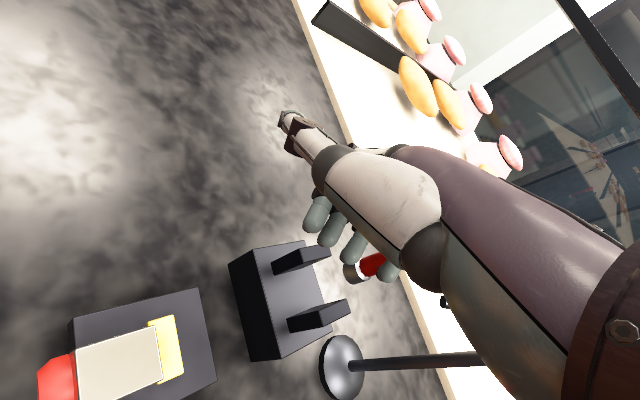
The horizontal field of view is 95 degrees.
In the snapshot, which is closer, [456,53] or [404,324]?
[404,324]

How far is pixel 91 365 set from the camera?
0.710 feet

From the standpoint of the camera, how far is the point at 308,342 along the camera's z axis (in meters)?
0.359

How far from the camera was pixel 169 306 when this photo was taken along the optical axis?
0.302 metres

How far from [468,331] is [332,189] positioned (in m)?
0.062

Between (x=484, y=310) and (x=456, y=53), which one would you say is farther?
(x=456, y=53)

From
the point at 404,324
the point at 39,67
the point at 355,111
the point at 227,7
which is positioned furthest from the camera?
the point at 355,111

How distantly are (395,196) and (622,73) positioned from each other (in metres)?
1.815

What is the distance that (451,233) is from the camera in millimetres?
74

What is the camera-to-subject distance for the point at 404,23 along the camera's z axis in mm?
1428

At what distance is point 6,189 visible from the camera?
28.6 cm

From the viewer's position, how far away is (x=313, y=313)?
1.044 feet

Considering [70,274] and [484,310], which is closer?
[484,310]

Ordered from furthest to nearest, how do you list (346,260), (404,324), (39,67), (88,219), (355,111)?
(355,111) > (404,324) > (39,67) > (88,219) > (346,260)

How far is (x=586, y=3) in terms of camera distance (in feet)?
7.513

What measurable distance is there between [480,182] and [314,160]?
0.202 feet

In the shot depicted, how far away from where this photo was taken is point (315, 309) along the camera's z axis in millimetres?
335

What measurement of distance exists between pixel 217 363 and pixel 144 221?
0.629 ft

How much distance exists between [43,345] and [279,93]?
0.561 metres

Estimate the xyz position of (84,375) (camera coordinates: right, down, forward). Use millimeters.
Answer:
(-171, 127, 212)

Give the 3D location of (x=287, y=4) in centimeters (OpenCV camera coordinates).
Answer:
(-9.6, -57.9, 86.5)

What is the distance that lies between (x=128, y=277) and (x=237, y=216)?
0.163m

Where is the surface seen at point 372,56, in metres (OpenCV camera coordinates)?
(0.196, -0.537, 1.093)
